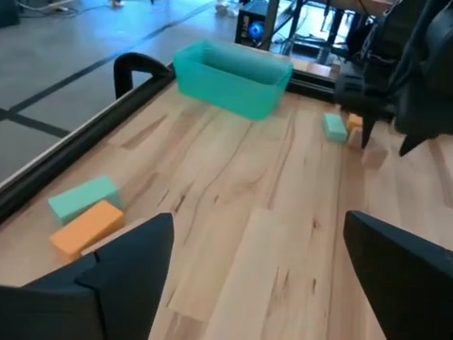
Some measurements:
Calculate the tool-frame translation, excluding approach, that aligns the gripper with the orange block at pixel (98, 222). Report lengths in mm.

The gripper should go 133 millimetres left and 84 millimetres down.

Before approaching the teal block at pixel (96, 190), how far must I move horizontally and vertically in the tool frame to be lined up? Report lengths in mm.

To line the gripper up with the teal block at pixel (96, 190) in its own frame, it should move 148 millimetres left and 67 millimetres down.

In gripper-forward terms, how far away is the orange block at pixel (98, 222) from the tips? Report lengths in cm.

15.3 centimetres along the approach axis.

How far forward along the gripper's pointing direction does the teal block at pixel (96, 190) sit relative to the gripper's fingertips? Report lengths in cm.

19.0 centimetres.

